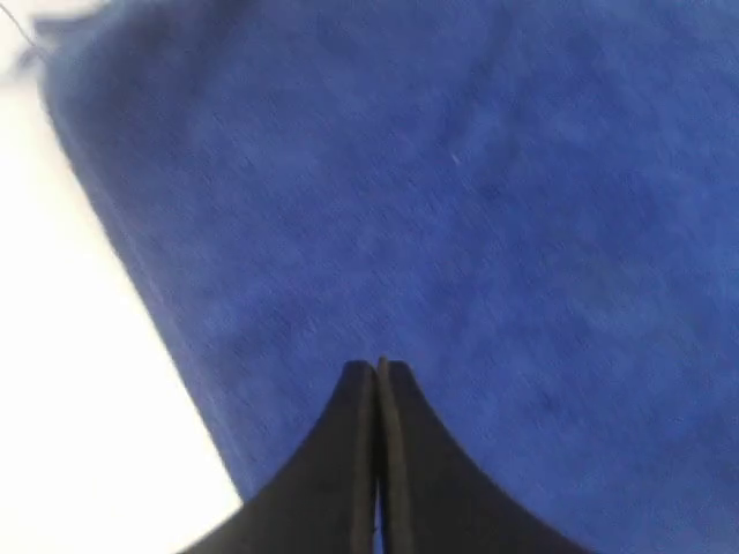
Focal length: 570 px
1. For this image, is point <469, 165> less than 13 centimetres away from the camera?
Nope.
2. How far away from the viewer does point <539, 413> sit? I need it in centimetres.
~21.1 centimetres.
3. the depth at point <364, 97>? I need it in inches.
~8.6 inches.
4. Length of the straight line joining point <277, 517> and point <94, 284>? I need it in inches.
~6.7 inches.
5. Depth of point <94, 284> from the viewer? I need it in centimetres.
~21.0 centimetres.
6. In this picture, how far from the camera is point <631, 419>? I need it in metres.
~0.214 metres.
